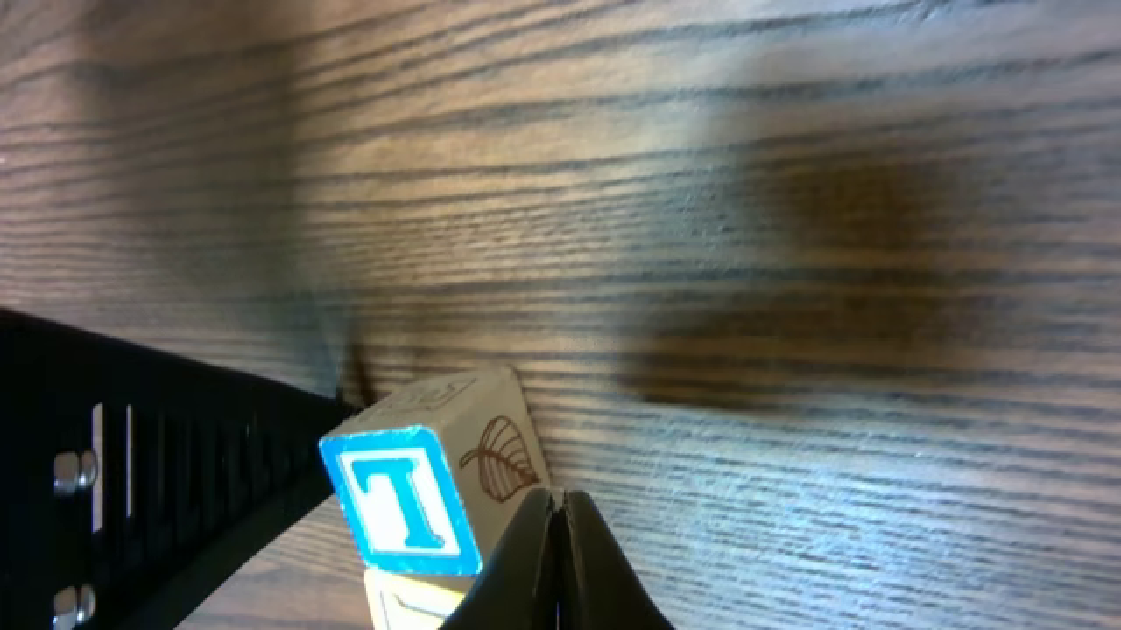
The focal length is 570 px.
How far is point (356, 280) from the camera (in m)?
0.137
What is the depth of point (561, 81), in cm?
10.4
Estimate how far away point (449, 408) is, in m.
0.106
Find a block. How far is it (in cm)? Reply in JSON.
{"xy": [433, 461], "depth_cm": 9.9}
